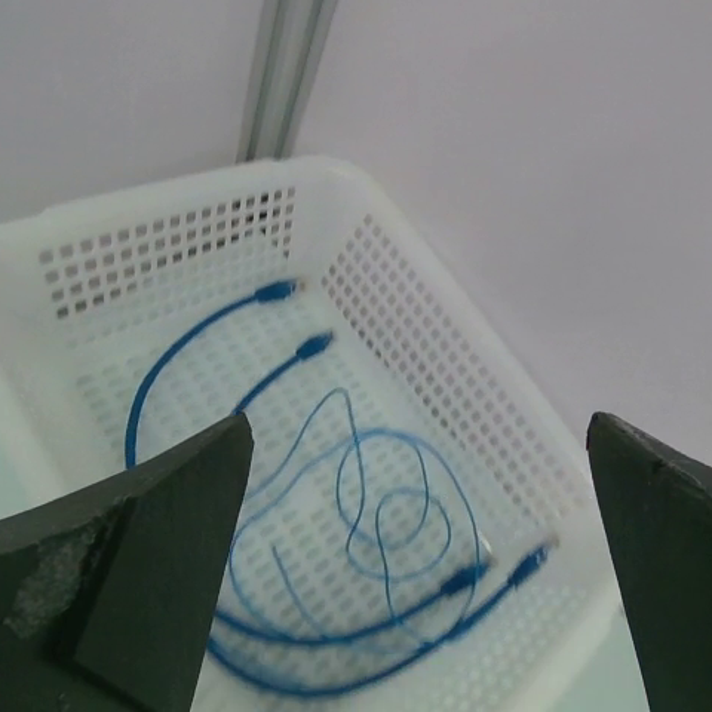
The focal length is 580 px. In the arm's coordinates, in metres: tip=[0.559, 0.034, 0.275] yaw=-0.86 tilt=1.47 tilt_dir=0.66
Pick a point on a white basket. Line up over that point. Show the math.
White basket: at (68, 297)
Where the gripper would land: (250, 601)
Offset right in the image ≈ -0.135 m
Offset up in the image ≈ 0.147 m
Image right, in the arm's axes = (cos(yaw), sin(yaw)) = (cos(-0.86), sin(-0.86)) = (0.652, -0.758)
Image up, in the arm's axes = (-sin(yaw), cos(yaw)) = (0.758, 0.652)
Move = offset right × image right + offset up × image up = -0.135 × (0.652, -0.758) + 0.147 × (0.758, 0.652) = (0.023, 0.198) m
New position = tip + move = (0.559, 0.034) + (0.023, 0.198) = (0.582, 0.232) m
Length of the move = √(0.023² + 0.198²) = 0.199 m
Lined up already (within 0.02 m)? 0.199 ≥ 0.02, so no
